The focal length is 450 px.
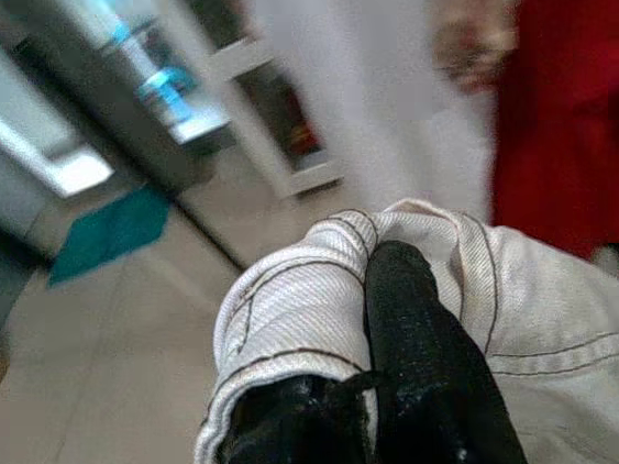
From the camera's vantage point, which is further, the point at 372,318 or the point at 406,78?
the point at 406,78

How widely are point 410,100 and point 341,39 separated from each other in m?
0.095

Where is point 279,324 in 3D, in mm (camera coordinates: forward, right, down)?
(64, -4, 13)

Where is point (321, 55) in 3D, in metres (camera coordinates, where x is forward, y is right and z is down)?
(0.486, 0.015, -0.192)

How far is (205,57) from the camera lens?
0.932 m

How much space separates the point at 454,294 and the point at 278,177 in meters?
1.073

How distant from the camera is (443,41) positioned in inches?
12.45

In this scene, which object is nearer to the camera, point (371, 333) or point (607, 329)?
point (371, 333)

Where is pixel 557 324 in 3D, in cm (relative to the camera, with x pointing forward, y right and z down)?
(10.9, 6.3, 2.4)

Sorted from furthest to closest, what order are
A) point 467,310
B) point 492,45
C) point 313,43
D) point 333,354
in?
point 313,43
point 492,45
point 467,310
point 333,354

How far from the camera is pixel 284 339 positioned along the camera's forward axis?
6.1 centimetres

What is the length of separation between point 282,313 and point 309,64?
488mm

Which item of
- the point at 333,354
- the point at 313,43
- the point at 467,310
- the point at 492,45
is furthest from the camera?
the point at 313,43

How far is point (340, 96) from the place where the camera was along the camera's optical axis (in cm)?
51.2

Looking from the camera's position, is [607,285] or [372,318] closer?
[372,318]

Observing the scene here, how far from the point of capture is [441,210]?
0.113m

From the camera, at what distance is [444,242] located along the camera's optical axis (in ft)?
0.355

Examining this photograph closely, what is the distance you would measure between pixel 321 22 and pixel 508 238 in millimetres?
400

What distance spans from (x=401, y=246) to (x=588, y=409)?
0.238ft

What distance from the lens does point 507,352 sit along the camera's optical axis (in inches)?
4.26

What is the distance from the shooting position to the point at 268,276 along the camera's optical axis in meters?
0.077

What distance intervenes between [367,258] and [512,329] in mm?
48

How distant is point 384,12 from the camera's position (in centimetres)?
38.7
